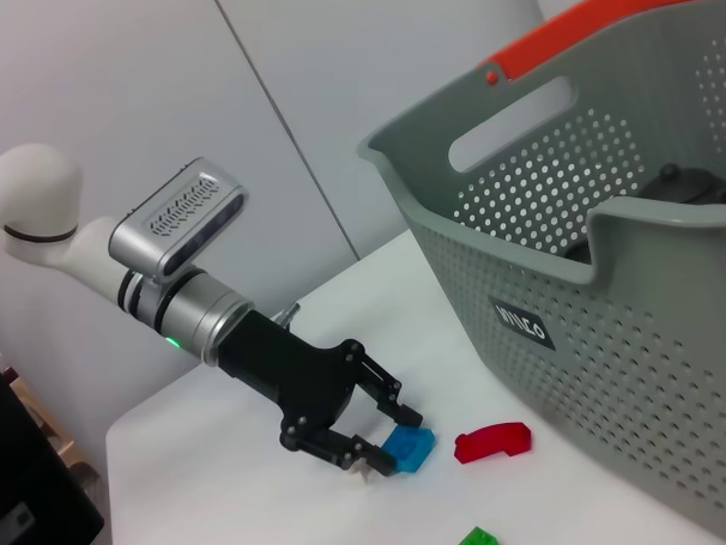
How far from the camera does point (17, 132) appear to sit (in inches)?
29.40

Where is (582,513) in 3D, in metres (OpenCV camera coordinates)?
(0.120, 0.132, 0.400)

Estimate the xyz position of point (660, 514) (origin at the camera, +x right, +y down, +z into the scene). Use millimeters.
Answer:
(153, 124, 375)

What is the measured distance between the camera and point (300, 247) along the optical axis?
0.890m

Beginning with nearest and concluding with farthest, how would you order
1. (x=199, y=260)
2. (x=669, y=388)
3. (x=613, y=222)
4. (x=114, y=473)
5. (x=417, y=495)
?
(x=613, y=222) → (x=669, y=388) → (x=417, y=495) → (x=114, y=473) → (x=199, y=260)

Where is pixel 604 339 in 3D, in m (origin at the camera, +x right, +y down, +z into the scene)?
(0.104, 0.029, 0.315)

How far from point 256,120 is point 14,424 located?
0.416 metres

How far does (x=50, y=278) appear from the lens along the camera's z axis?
788 millimetres

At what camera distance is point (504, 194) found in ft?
1.872

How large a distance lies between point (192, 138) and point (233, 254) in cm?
14.2

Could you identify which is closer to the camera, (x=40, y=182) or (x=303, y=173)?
(x=40, y=182)

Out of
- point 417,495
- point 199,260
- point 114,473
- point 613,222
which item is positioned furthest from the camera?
point 199,260

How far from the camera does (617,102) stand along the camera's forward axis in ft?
1.884

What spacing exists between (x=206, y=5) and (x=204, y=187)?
0.354 meters

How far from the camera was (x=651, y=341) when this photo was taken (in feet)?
0.933

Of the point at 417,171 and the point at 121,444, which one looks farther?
the point at 121,444

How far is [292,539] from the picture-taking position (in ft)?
1.636

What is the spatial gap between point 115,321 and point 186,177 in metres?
0.372

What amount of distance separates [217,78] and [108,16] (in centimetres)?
12.3

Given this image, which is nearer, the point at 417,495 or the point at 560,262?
the point at 560,262

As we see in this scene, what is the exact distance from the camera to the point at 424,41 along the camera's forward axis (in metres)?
0.874

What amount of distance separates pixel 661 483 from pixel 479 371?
214 mm

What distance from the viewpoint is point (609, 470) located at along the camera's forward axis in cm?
41.6
